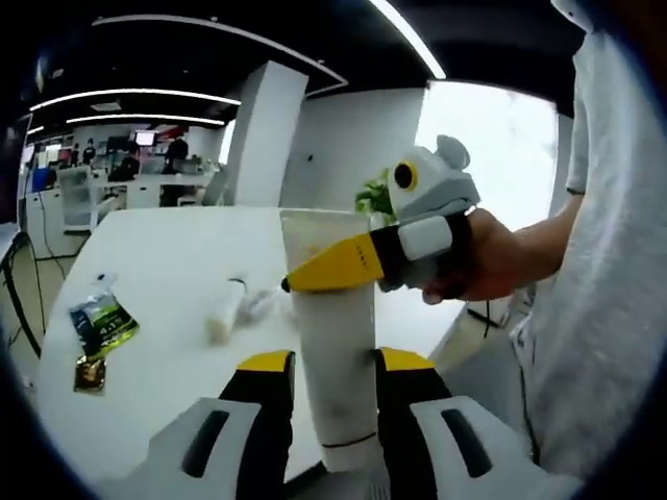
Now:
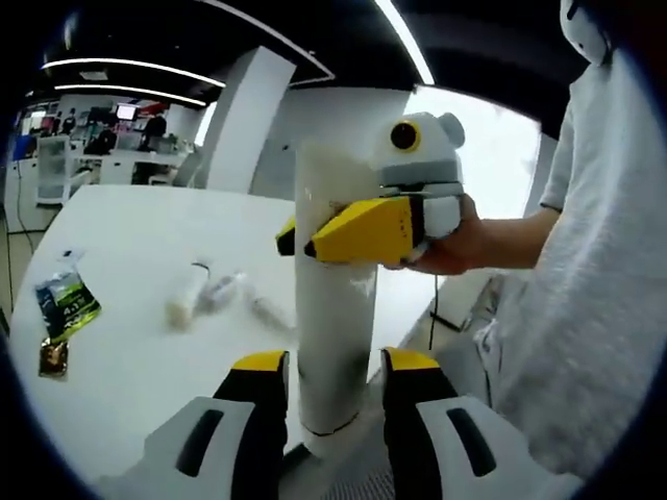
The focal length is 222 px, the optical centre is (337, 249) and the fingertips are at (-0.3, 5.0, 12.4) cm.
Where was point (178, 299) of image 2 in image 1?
[218, 315]
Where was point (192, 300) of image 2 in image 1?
[231, 316]
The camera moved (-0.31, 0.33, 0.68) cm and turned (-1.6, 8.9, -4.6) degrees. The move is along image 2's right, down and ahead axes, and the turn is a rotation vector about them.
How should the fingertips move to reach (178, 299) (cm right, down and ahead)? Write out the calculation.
In image 1: (218, 315)
Lens distortion: too large to triangulate
Estimated depth ≈ 23.9 cm
Right of the camera ≈ -21.6 cm
Down from the camera ≈ 6.7 cm
Offset = (right, down, depth) − fingertips = (-21.6, 6.7, 23.9) − (-0.3, 5.0, 12.4) = (-21.3, 1.7, 11.5) cm
Between the fingers? no
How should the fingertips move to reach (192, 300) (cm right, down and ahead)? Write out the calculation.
In image 1: (231, 316)
Lens distortion: too large to triangulate
Estimated depth ≈ 26.5 cm
Right of the camera ≈ -21.0 cm
Down from the camera ≈ 7.3 cm
Offset = (right, down, depth) − fingertips = (-21.0, 7.3, 26.5) − (-0.3, 5.0, 12.4) = (-20.7, 2.3, 14.1) cm
Between the fingers? no
